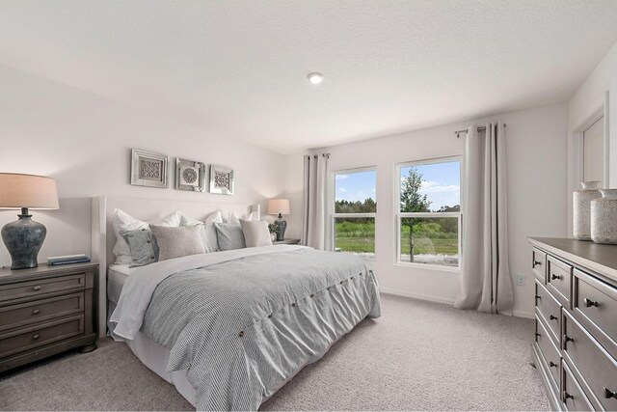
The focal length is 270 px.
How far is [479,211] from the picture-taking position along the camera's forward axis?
3.27 metres

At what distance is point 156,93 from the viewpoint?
2.69m

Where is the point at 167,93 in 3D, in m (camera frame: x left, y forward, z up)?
(1.41, 2.69, 1.12)

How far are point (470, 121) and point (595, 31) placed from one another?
1.63 meters

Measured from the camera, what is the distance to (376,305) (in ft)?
9.46

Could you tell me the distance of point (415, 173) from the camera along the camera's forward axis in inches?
156

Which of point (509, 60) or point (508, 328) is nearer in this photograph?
point (509, 60)

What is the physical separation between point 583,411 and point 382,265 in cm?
300

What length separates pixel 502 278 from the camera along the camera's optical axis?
10.1 ft

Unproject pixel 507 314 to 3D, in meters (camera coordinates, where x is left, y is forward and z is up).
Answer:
(-2.27, 3.08, -1.23)

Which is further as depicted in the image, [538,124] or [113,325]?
[538,124]

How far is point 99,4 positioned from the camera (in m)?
1.57

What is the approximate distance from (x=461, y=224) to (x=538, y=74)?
1844mm

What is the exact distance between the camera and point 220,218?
374cm

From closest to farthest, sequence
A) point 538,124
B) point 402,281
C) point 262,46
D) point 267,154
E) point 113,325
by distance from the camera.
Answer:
point 262,46, point 113,325, point 538,124, point 402,281, point 267,154

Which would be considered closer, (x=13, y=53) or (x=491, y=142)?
(x=13, y=53)

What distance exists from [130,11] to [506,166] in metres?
3.79

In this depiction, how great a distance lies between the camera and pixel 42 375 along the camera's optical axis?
189cm

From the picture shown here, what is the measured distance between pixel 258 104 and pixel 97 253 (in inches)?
84.7

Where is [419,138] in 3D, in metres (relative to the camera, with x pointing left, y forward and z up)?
(-1.56, 3.77, 0.94)

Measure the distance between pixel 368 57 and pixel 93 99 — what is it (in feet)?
8.93

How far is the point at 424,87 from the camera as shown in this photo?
8.30 feet

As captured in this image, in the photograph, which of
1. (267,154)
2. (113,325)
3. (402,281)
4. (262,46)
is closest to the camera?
(262,46)
